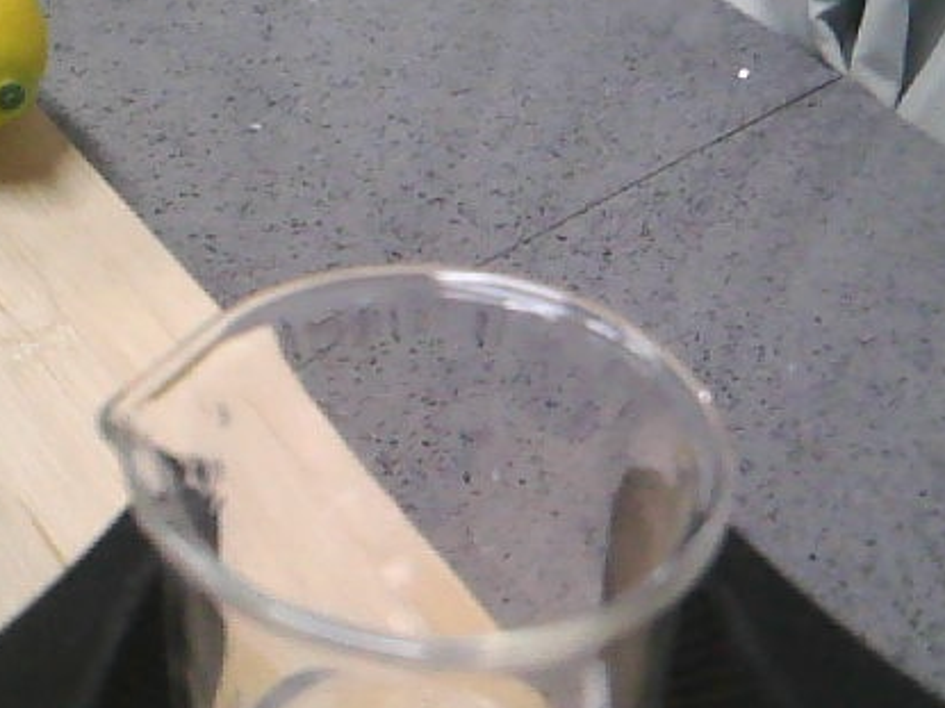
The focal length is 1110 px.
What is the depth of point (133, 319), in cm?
29.7
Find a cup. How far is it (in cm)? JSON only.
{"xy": [429, 488], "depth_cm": 11.3}
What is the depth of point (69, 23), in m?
0.418
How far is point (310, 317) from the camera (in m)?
0.106
